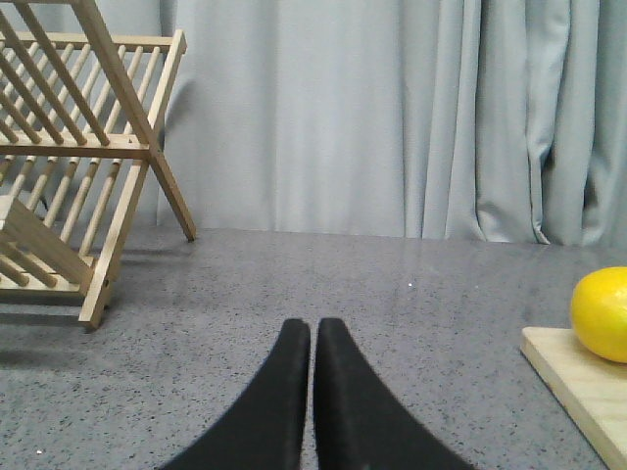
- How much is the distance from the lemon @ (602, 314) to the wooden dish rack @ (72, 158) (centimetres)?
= 49.1
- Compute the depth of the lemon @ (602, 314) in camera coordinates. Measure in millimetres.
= 314
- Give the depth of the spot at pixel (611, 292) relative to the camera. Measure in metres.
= 0.317
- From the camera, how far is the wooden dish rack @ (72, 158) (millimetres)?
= 505
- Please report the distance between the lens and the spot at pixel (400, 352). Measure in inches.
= 14.9
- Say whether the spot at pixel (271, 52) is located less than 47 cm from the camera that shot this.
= no
